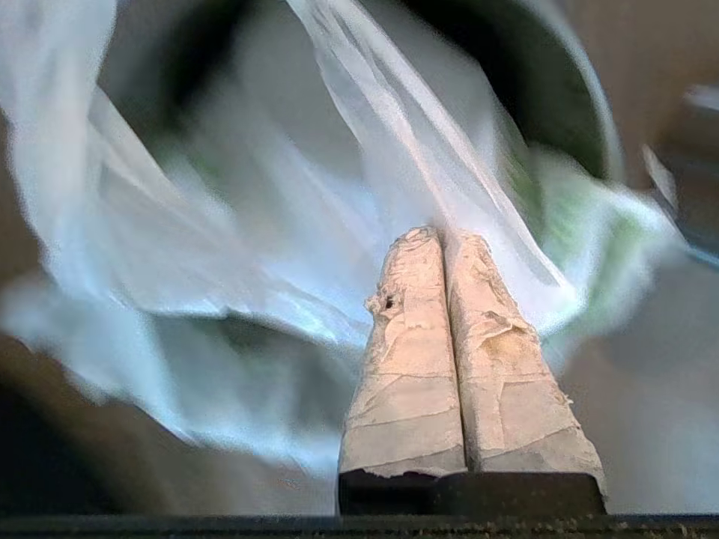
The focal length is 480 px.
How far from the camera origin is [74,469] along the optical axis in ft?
1.85

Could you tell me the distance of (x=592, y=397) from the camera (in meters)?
0.77

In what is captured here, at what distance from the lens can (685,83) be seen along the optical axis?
1.623 ft

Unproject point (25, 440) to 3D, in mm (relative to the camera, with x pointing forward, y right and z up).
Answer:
(532, -349, -180)

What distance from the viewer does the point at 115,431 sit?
0.59 metres

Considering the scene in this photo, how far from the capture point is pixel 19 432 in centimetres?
53.1

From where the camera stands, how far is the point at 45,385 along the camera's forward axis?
21.43 inches

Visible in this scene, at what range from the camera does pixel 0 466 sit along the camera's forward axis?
0.51 metres

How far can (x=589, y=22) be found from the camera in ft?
1.50

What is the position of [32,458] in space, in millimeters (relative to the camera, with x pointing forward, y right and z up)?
(531, -342, -199)

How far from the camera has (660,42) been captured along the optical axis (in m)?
0.47
